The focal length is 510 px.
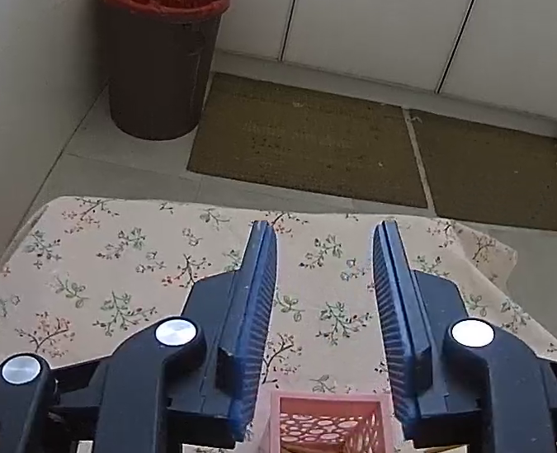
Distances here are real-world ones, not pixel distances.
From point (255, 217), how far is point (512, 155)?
0.92m

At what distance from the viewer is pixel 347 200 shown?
3.267ft

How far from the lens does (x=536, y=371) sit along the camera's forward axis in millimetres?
73

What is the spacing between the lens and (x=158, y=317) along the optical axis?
1.466ft

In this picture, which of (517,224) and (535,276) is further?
(517,224)

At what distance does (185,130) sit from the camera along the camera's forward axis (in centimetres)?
104.3

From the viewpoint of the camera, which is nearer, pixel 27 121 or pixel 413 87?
pixel 27 121

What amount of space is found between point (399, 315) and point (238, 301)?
1.19 inches

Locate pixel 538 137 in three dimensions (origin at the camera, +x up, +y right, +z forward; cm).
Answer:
(22.5, 72.4, 127.7)

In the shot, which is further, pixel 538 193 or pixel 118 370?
pixel 538 193

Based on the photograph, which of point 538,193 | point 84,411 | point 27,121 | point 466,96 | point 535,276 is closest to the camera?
point 84,411

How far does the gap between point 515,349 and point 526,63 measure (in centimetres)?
125.4

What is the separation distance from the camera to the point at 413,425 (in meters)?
0.07

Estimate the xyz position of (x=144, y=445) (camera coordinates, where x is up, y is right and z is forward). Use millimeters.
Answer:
(-31, -19, 65)

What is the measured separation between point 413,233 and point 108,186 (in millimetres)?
585

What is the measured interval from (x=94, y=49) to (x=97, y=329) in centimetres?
74.4

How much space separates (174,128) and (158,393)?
99.4 centimetres

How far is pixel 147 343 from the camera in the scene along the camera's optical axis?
0.273 ft

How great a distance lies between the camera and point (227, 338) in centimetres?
8.7

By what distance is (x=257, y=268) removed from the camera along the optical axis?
0.11 metres

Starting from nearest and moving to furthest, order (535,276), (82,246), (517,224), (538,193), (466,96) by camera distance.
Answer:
(82,246) < (535,276) < (517,224) < (538,193) < (466,96)

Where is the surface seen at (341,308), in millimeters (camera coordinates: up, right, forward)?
(-80, 59, 486)

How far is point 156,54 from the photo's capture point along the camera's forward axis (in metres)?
0.86
